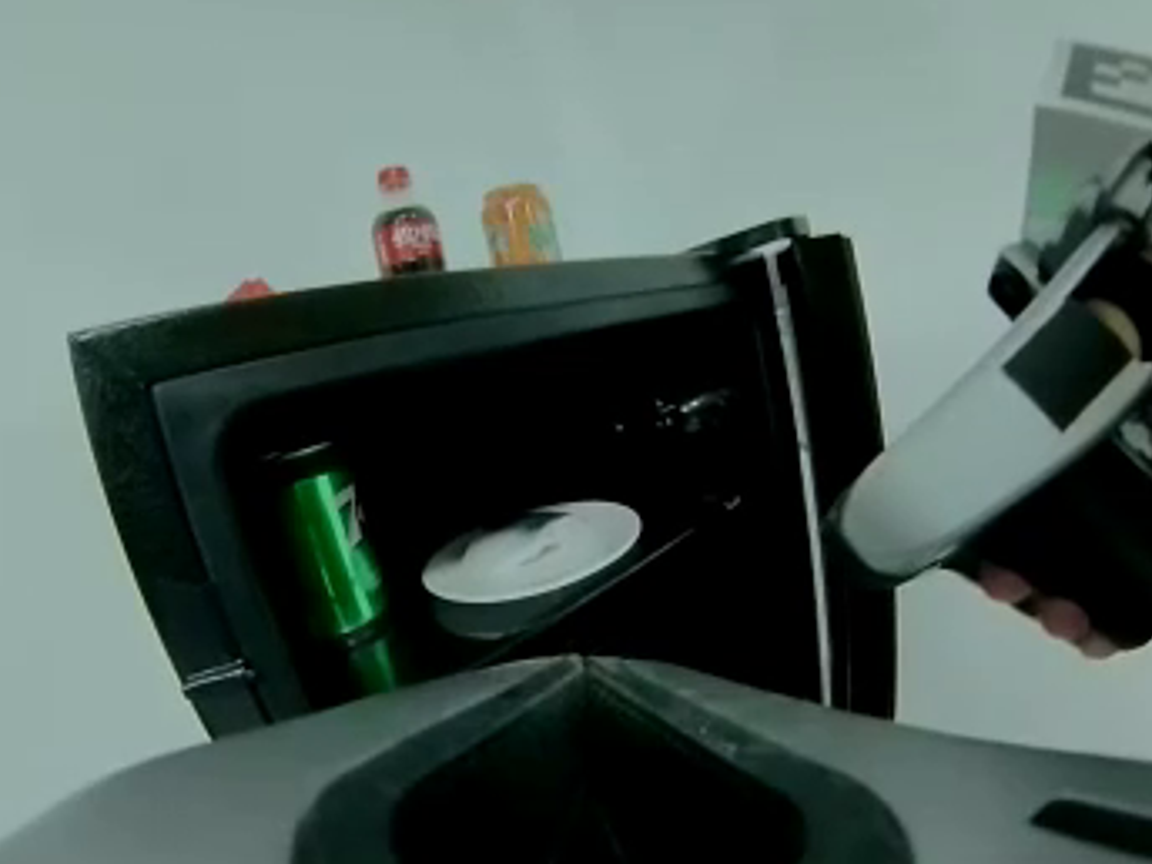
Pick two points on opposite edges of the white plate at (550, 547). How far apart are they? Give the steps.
Physical size ≈ 14.1 cm
Edge pixels: (428, 589), (638, 519)
Apparent size = √((638 - 428)² + (589 - 519)²) = 221 px
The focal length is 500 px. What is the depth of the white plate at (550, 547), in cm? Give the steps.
Depth = focal length · physical size / apparent size = 500 · 14.1 / 221 = 31.9 cm
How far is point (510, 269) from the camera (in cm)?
20.0
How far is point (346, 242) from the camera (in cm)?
55.3
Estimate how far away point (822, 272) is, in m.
0.30
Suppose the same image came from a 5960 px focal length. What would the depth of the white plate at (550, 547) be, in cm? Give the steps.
Depth = focal length · physical size / apparent size = 5960 · 14.1 / 221 = 380.3 cm
